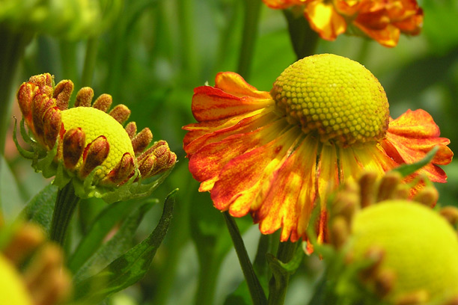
**Question:** How much does the flower disc floret at (334, 99) measure along its longest side? [centimetres] Answer in a sentence.
**Answer:** I'd put the flower disc floret at (334, 99) at 1.9 cm.

